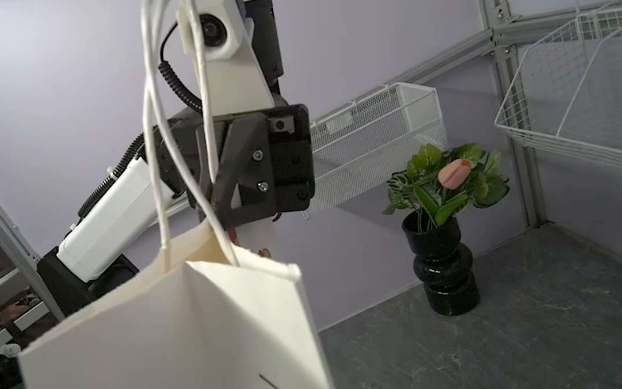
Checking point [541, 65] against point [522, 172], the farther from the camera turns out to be point [522, 172].
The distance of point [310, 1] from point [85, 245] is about 55.9 cm.
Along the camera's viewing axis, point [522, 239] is 86.7 cm out.
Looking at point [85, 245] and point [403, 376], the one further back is point [403, 376].
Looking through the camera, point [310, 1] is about 73.4 cm away.
